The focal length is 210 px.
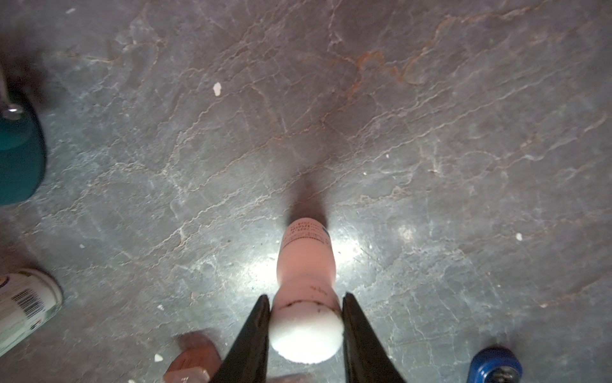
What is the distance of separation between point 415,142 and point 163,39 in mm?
173

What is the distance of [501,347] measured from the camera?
18.3cm

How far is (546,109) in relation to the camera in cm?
13.4

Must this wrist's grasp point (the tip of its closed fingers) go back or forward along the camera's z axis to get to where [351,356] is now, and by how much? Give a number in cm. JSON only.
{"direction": "back", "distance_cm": 1.9}

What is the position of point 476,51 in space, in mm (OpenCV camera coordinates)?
(104, -75, 128)

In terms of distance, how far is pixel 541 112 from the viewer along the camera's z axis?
0.13 m

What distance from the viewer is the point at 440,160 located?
145mm

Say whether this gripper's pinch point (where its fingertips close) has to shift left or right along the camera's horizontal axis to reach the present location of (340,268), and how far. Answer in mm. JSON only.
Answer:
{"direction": "right", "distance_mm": 31}

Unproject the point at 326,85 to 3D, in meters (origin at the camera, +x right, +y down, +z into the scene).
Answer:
(0.015, -0.060, 0.137)

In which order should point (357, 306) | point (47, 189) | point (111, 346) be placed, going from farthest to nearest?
point (111, 346) > point (47, 189) > point (357, 306)

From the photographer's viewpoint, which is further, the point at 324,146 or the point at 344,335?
the point at 324,146

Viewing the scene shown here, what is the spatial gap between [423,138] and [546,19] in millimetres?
86

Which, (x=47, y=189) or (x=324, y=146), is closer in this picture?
(x=324, y=146)

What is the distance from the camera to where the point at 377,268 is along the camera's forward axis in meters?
0.17

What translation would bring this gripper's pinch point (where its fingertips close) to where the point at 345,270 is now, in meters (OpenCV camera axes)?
(0.035, 0.013, 0.078)

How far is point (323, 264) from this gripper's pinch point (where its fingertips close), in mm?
24

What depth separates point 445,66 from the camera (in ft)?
0.43

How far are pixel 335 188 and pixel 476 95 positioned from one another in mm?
103

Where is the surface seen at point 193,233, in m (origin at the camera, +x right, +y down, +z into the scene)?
(-0.087, 0.035, 0.170)

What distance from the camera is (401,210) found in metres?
0.16

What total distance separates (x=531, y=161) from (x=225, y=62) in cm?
21.0

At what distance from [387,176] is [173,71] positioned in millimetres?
157

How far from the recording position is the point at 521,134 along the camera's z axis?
0.14 meters

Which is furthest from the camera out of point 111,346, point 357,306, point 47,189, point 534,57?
point 111,346

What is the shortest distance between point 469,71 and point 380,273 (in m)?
0.14

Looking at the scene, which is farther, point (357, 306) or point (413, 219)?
point (413, 219)

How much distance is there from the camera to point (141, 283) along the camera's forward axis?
18.6 cm
